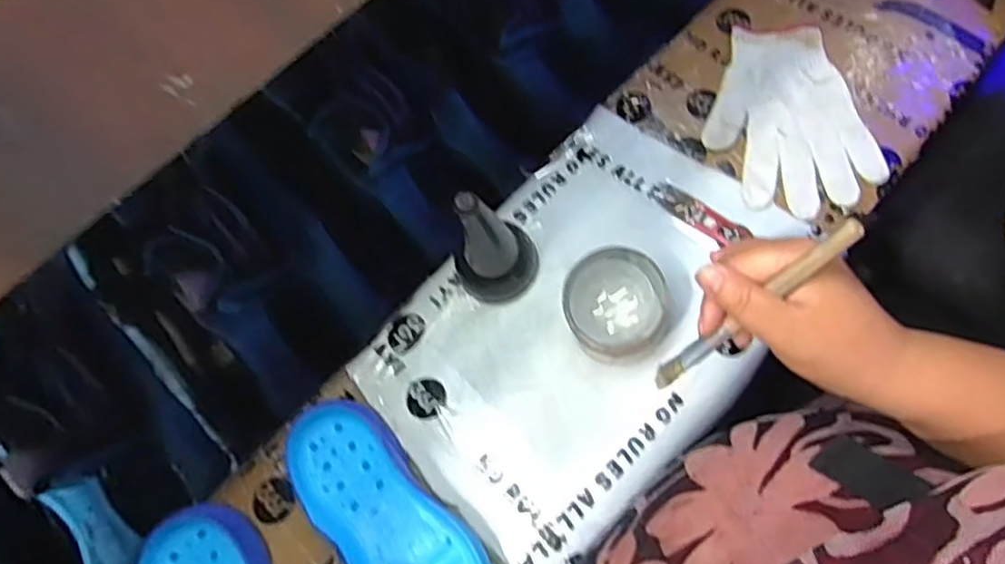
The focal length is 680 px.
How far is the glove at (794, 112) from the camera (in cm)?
63.5
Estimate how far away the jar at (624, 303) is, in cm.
54.7
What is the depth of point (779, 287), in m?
0.37
